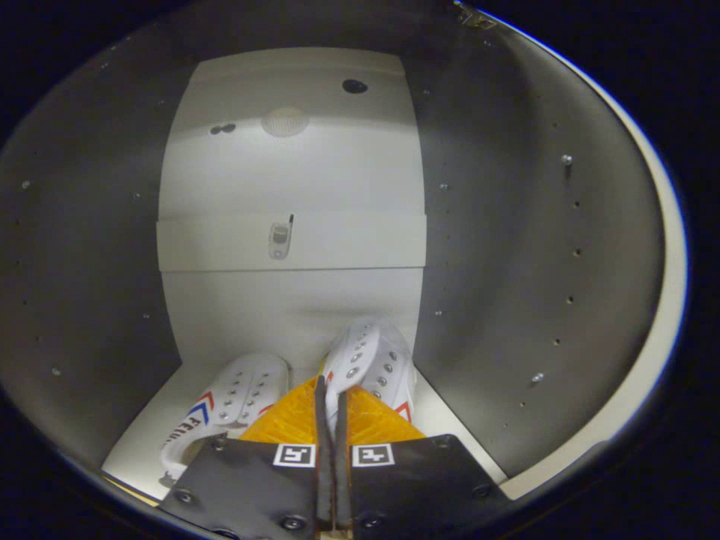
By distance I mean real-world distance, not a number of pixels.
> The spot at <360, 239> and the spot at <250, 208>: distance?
12.9 centimeters
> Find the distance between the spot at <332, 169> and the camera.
25.1 centimeters
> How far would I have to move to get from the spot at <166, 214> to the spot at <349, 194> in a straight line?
22.5 centimeters
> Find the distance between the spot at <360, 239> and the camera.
27.1 centimeters
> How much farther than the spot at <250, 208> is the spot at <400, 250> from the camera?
3.9 centimeters
